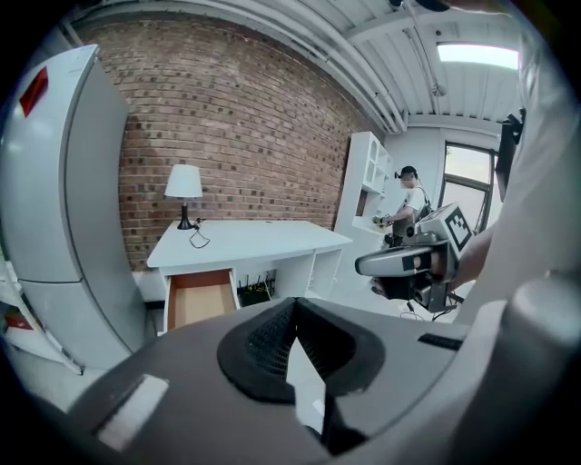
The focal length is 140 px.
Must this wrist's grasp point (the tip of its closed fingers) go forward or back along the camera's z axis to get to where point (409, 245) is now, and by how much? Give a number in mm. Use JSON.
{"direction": "forward", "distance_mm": 74}

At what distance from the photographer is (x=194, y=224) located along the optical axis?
747mm

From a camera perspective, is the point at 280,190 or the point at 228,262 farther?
the point at 280,190

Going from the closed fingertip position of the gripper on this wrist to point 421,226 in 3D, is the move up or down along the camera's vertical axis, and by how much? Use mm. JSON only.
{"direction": "up", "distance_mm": 61}

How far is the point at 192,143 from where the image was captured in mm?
717

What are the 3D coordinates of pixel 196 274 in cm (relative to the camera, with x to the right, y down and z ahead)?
(-45.8, 20.7, 55.6)

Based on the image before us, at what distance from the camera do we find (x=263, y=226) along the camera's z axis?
102.5 centimetres

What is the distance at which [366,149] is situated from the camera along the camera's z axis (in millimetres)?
1368

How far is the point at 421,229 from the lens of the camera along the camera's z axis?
0.179 metres

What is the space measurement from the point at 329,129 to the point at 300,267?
151.9 cm

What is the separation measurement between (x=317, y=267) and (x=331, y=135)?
4.836 feet

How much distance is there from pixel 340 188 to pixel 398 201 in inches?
44.12

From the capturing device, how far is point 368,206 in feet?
6.757

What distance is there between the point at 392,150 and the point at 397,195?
927 millimetres

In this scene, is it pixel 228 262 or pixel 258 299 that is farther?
pixel 258 299

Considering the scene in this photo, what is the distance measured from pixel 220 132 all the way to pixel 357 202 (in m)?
1.516

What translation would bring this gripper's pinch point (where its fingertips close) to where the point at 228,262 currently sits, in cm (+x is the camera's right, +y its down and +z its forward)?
(-30.2, 9.1, 46.7)

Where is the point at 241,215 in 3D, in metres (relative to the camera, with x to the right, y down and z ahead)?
(-0.429, -0.127, 1.099)

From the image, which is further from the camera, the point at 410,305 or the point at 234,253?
the point at 410,305

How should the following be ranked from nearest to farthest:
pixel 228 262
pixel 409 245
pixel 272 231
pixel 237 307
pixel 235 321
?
pixel 235 321, pixel 409 245, pixel 237 307, pixel 228 262, pixel 272 231

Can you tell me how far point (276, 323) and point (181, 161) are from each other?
1.113 m

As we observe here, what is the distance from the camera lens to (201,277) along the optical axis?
1.894 ft

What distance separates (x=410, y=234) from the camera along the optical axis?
19.6cm

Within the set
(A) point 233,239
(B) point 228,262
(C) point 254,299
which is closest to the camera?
(B) point 228,262

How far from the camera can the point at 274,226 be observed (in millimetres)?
1075

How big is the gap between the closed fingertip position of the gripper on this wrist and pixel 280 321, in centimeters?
3.2

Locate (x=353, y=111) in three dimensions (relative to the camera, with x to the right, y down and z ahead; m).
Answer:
(0.835, -1.671, 1.465)
